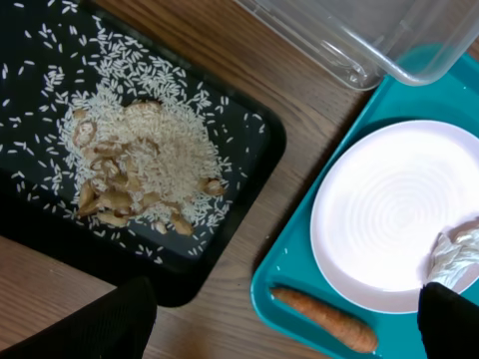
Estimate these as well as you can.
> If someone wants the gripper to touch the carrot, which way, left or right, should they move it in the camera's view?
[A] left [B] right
[B] right
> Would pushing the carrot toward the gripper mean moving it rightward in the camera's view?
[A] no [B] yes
[A] no
